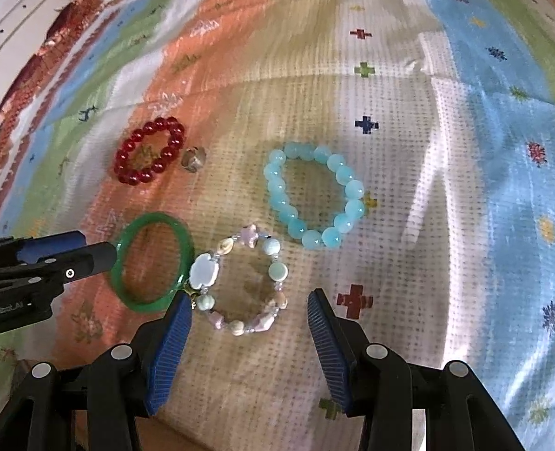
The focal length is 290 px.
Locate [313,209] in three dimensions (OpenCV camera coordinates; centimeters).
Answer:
(2.3, -1.0, 17.6)

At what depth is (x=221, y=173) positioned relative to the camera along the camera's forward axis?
0.203 metres

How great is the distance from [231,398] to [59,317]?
176mm

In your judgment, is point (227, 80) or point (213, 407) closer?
point (213, 407)

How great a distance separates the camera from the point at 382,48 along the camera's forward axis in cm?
20.5

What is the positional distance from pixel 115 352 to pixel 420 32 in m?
0.319

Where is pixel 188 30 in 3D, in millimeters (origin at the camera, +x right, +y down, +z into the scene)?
(-113, -261, 304)

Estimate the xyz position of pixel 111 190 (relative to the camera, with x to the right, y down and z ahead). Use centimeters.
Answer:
(-15.2, -3.3, 23.0)

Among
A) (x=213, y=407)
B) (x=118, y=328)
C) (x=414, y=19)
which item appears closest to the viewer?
(x=213, y=407)

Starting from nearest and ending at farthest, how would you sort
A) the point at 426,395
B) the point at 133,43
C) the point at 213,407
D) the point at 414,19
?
the point at 426,395 → the point at 213,407 → the point at 414,19 → the point at 133,43

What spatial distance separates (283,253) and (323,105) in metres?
0.114

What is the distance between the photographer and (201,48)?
0.278 meters

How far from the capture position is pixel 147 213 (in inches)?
8.22

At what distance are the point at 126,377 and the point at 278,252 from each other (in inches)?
4.60

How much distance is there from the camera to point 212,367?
153 mm

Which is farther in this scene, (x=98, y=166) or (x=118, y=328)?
(x=98, y=166)

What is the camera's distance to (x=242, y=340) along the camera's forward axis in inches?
6.17

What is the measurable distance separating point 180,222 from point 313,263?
99 mm

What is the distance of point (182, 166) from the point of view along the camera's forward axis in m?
0.217

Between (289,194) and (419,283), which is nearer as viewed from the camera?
(419,283)

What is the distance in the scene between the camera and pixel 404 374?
0.219 feet

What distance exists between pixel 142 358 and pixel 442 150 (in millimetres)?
199

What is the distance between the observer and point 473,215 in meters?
0.147
